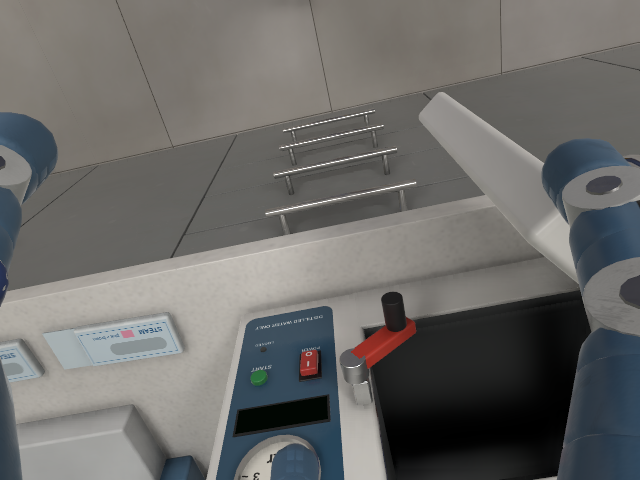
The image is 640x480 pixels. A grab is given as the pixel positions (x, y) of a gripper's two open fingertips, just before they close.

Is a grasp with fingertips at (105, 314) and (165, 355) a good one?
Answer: Yes

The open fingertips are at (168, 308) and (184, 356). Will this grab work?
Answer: No

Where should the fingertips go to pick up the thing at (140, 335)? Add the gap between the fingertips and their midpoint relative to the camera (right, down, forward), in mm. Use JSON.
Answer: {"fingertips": [[100, 314], [127, 364]], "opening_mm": 82, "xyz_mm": [-255, 124, 546]}

